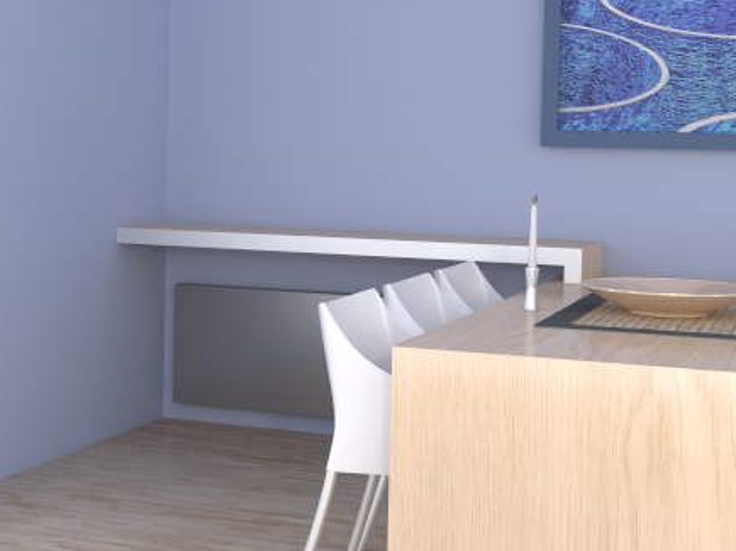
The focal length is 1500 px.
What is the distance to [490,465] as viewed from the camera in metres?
3.59

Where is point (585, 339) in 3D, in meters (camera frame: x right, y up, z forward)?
(0.54, -0.16, 3.87)

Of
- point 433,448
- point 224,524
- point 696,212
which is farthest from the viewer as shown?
point 696,212

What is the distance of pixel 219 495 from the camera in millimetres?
5082

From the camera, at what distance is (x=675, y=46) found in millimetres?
5607

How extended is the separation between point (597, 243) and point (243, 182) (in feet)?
4.89

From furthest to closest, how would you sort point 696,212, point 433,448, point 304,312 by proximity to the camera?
point 304,312, point 696,212, point 433,448

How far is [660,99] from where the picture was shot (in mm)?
5637

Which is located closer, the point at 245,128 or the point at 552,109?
the point at 552,109

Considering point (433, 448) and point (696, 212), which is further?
point (696, 212)

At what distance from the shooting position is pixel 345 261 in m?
6.13

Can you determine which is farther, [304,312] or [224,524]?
[304,312]

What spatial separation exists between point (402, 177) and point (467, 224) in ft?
1.05

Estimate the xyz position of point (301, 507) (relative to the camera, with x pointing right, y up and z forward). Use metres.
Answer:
(-0.22, -0.76, 4.97)

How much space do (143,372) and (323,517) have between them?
248 centimetres

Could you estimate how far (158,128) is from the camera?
245 inches

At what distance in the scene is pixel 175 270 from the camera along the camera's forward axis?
6.36 m

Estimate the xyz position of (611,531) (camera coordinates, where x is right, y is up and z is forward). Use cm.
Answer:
(54, -58, 352)

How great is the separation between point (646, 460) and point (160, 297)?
3246 millimetres

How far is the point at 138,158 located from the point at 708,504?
326 cm

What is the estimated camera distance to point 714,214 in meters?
5.68

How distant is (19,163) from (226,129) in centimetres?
126

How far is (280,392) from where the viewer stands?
6174 millimetres
